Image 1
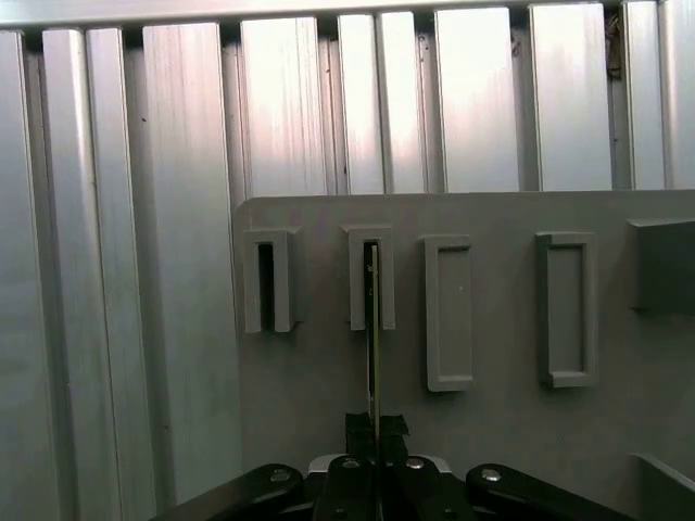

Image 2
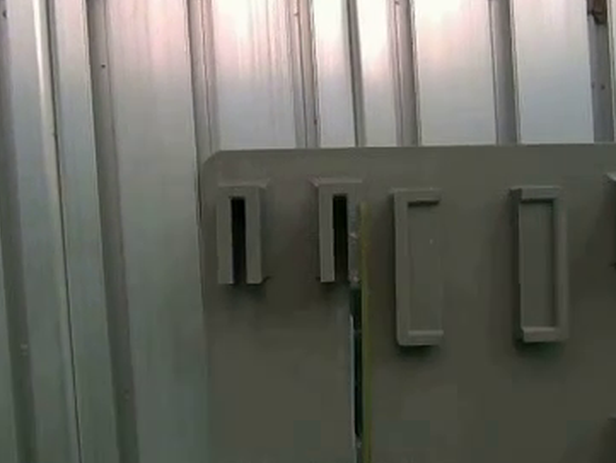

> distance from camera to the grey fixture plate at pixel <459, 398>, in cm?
roughly 26.1 cm
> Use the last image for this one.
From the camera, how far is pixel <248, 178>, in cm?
roughly 26.0 cm
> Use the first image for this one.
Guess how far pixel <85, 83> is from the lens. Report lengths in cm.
roughly 17.4 cm
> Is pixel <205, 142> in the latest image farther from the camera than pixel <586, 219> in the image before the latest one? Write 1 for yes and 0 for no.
1
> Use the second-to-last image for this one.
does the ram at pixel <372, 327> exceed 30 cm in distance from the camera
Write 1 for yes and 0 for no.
0
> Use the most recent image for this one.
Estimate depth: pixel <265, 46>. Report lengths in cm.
roughly 26.8 cm
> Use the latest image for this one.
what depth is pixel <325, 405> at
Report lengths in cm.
roughly 26.1 cm
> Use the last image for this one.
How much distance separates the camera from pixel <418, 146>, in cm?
roughly 26.0 cm
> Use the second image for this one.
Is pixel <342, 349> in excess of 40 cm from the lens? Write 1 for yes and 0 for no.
0
